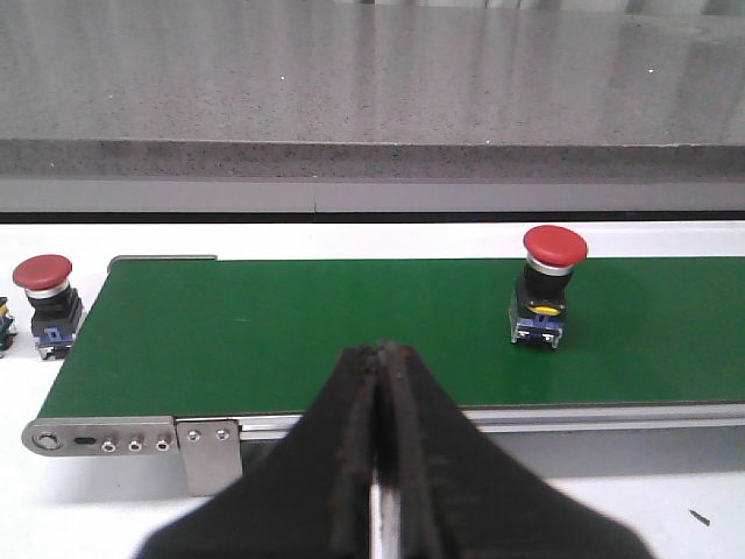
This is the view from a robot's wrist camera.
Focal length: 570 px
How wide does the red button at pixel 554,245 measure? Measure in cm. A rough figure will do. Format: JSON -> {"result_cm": 4}
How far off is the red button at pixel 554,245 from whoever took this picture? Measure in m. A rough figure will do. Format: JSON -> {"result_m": 0.35}
